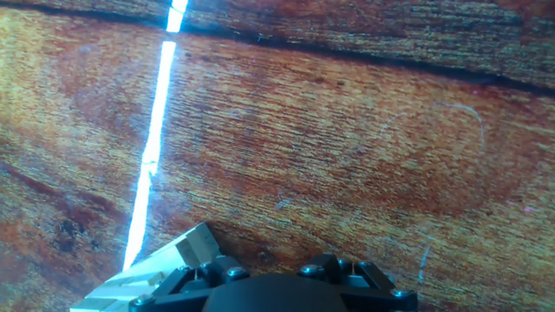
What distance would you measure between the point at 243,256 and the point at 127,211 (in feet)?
0.36

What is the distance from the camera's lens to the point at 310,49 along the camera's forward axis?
26.1 centimetres

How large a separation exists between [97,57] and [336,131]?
204 mm

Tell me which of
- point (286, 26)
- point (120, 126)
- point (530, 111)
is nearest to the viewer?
point (530, 111)

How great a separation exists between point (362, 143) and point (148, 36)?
0.589ft

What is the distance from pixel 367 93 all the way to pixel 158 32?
0.16 m

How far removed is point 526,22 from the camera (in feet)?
0.72

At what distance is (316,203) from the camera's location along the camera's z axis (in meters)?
0.28

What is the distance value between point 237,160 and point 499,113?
0.17 metres

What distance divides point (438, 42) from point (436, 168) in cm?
7.7

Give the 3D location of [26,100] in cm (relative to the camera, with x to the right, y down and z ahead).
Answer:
(-22.6, -4.7, 35.0)

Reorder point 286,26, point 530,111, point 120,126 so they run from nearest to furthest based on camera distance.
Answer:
point 530,111, point 286,26, point 120,126

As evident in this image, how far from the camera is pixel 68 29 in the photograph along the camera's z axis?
32.4cm

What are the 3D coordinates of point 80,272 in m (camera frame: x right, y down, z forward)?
(-0.183, 0.110, 0.360)

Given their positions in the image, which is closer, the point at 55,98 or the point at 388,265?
the point at 388,265

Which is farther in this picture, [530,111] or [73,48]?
[73,48]

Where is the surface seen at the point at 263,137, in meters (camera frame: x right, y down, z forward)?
(-0.012, -0.011, 0.282)

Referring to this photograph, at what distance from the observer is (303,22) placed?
0.853 ft

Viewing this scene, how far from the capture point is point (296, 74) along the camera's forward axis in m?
0.27

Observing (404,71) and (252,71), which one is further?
(252,71)

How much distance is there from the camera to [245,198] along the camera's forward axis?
29.4 cm

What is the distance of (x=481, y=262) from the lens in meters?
0.25

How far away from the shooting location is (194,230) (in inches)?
10.34
